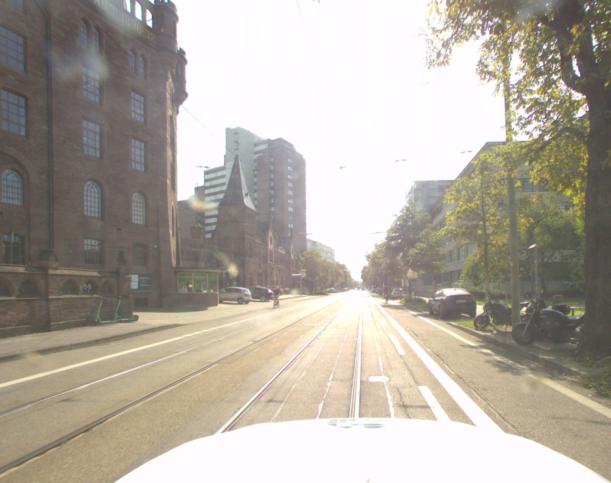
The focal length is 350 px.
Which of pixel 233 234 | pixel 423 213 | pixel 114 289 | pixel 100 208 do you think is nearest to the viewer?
pixel 114 289

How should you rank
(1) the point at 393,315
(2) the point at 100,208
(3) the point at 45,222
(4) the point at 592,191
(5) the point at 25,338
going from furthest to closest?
(2) the point at 100,208 > (3) the point at 45,222 > (1) the point at 393,315 > (5) the point at 25,338 > (4) the point at 592,191

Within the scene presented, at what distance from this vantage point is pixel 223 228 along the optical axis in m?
47.6

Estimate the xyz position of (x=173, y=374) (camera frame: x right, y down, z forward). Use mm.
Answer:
(-2359, 2401, 6410)

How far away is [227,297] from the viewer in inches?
1387

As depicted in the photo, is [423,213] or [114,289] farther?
[423,213]

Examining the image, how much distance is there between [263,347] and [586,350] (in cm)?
728

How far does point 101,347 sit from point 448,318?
14.6m

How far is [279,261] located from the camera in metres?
64.2

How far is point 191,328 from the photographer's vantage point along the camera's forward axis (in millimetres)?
14758

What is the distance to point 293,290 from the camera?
7186cm

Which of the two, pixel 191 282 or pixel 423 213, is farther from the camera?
pixel 423 213

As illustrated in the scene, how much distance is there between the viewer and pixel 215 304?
30.5m

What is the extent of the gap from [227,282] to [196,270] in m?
12.9

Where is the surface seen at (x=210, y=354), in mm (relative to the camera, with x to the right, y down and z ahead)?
(-2229, 2687, 8401)

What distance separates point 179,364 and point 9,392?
249 centimetres

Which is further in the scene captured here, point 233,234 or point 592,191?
point 233,234

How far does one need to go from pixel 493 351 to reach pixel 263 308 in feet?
74.1

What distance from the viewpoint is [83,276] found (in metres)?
15.1

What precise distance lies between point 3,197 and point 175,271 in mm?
10773

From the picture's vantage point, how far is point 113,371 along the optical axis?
6.90 metres

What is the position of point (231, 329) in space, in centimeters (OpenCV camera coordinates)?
(-278, 339, 1350)

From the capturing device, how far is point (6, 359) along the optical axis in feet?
29.6
